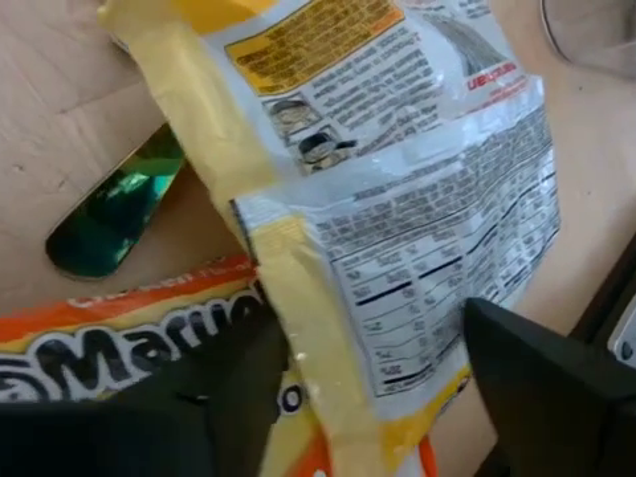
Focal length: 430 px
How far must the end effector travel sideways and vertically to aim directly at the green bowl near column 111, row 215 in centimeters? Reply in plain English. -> Getting the TCP in line with the green bowl takes 6.7 cm to the left and 2.4 cm up.
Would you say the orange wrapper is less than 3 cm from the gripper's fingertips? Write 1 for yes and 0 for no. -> 0
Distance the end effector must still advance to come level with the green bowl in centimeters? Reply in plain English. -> Along the gripper's pointing direction, the green bowl lies ahead of the fingertips by 0.8 cm.
